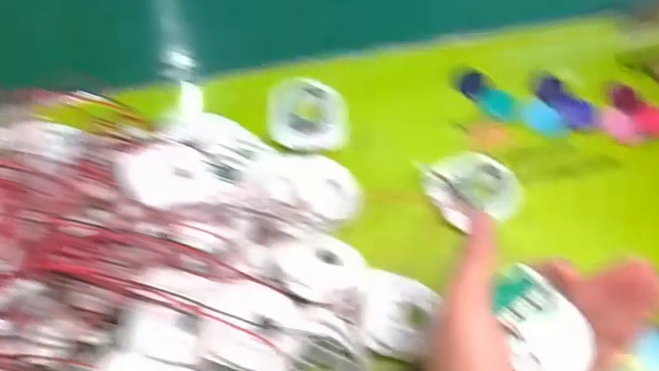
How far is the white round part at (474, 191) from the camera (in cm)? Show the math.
Edge pixels: (432, 203), (516, 176)
Actual size ≈ 6.0 cm
Size in the image = √((516 - 432)² + (203 - 176)²) = 88 px
Focal length ≈ 580 px
Depth = focal length × actual size / size in the image = 580 × 6.0 / 88 = 39.5 cm
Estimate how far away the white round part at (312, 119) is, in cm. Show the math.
Edge pixels: (266, 116), (349, 115)
Actual size ≈ 5.9 cm
Size in the image = √((349 - 266)² + (116 - 115)²) = 83 px
Depth = focal length × actual size / size in the image = 580 × 5.9 / 83 = 41.2 cm
